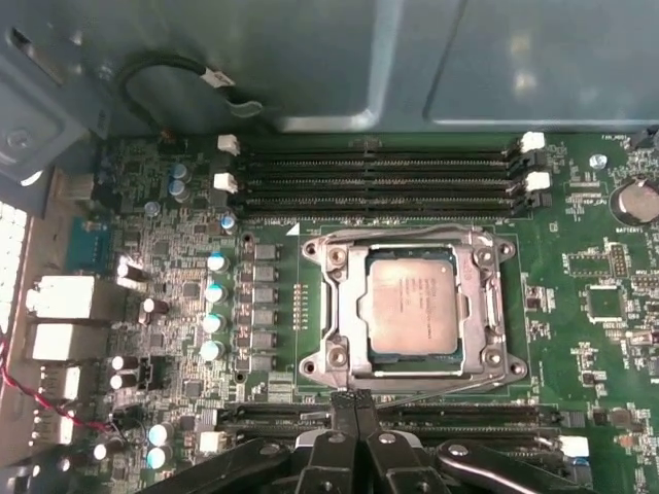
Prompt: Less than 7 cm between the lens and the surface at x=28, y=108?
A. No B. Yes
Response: A.

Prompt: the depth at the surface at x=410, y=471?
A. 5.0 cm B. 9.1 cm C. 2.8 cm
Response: B.

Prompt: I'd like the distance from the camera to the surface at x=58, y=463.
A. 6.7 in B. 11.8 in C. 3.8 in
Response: A.

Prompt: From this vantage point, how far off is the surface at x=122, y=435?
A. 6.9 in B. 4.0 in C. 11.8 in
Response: A.

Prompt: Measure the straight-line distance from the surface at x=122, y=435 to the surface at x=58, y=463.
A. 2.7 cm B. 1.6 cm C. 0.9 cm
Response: A.

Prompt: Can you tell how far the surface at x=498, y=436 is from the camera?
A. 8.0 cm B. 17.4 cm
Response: B.

